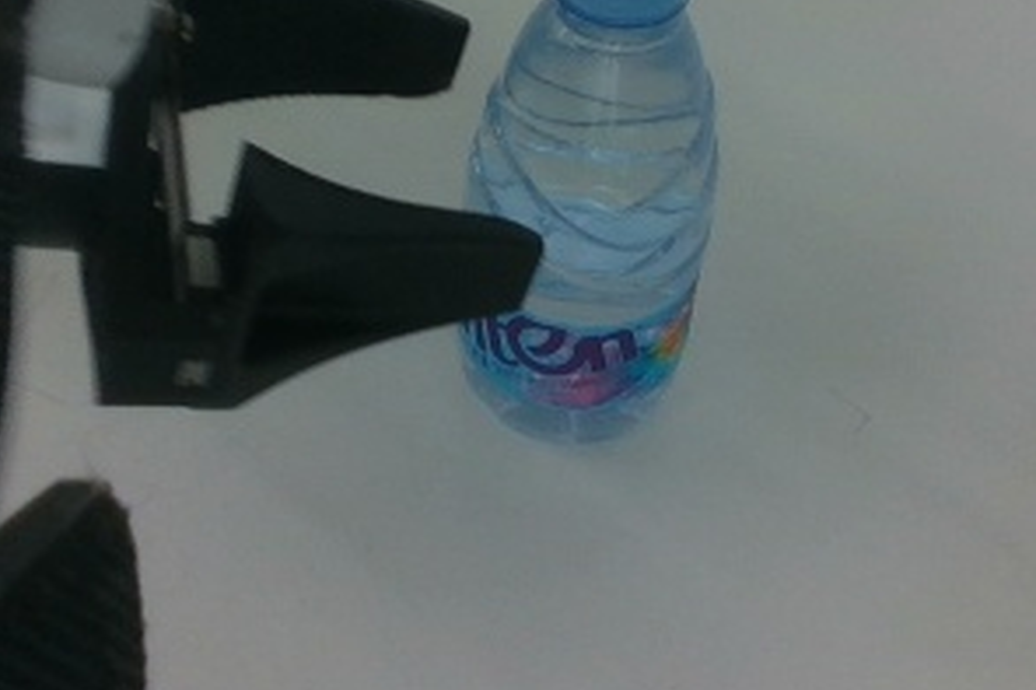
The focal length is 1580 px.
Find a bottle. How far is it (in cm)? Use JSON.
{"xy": [600, 201], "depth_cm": 36.2}
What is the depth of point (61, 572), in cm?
10.1
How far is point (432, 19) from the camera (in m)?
0.37
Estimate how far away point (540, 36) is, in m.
0.35
